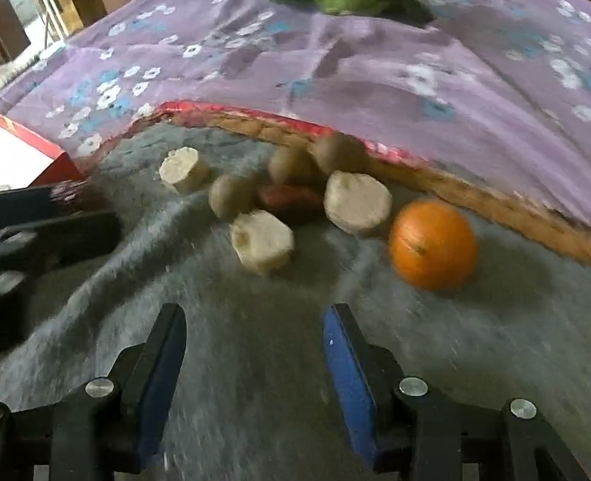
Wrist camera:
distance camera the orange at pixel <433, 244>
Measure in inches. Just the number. 5.2
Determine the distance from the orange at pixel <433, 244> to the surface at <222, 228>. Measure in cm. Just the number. 10.0
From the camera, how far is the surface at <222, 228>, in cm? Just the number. 18.4
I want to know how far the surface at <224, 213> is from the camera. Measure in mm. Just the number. 174
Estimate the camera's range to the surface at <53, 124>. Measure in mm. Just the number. 284
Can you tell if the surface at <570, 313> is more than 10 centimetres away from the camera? Yes
